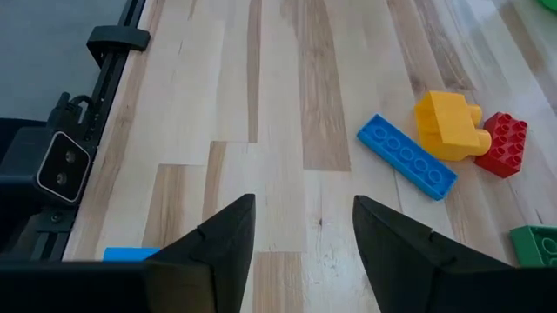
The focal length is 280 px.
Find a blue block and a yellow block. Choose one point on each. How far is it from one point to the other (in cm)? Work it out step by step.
Blue block: pixel (426, 172), depth: about 26.4 cm
Yellow block: pixel (447, 117), depth: about 27.4 cm
Offset across the image: about 5.9 cm
Depth offset = 27.4 - 26.4 = 1.0 cm
Total distance = sqrt(offset across the image^2 + depth offset^2) = sqrt(5.9^2 + 1.0^2) = 6.0 cm
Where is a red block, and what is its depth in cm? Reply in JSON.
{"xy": [499, 161], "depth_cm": 27.1}
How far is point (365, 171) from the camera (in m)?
0.27
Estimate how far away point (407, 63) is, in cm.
34.8
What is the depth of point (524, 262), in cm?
23.9
